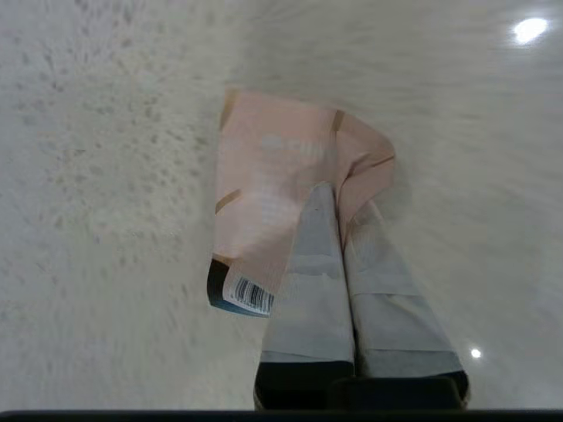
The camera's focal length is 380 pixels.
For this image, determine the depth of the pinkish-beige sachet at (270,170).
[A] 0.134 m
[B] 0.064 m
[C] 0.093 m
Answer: [A]
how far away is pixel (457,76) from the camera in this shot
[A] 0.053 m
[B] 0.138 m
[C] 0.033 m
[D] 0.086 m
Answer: [B]
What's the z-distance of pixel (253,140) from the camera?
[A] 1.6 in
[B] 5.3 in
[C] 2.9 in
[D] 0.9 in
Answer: [B]
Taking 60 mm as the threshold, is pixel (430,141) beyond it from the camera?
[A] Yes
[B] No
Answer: [A]
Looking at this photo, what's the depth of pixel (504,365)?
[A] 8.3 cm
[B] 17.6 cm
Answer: [B]
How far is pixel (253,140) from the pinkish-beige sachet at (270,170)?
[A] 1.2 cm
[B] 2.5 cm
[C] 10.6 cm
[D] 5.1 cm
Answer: [A]
